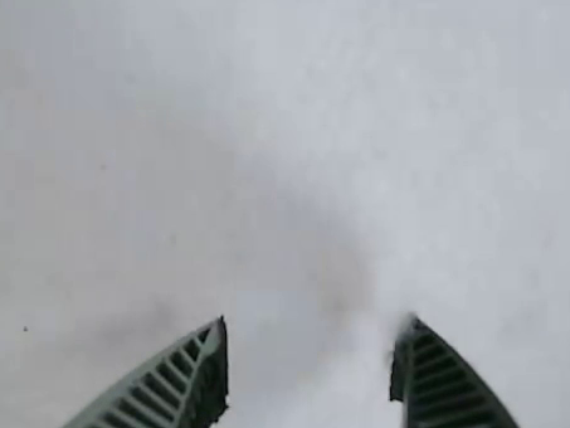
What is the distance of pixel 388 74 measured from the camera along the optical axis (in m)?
0.141

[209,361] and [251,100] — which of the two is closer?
[209,361]

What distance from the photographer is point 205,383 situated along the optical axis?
0.352ft

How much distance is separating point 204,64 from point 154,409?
0.258ft

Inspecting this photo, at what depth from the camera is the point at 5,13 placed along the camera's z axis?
128 mm

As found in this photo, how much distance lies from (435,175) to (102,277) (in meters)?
0.084

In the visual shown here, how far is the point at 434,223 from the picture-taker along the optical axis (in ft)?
0.468

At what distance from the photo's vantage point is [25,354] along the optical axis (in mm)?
128

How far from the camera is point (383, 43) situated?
0.462ft

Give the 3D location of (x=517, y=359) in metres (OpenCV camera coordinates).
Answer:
(0.058, 0.037, 0.146)

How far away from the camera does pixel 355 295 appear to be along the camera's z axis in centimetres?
14.0

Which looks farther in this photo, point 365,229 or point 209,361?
point 365,229

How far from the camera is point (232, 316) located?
0.135 meters

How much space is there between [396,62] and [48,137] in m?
0.085

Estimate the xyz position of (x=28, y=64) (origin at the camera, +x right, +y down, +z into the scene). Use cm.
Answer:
(-5.9, -3.4, 12.8)

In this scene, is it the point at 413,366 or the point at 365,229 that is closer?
the point at 413,366

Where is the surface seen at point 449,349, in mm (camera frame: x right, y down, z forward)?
(33, 27, 114)

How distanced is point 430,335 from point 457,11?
3.13 inches

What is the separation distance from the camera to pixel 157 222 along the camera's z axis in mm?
133

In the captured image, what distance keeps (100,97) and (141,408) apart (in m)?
0.072

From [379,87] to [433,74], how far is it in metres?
0.014
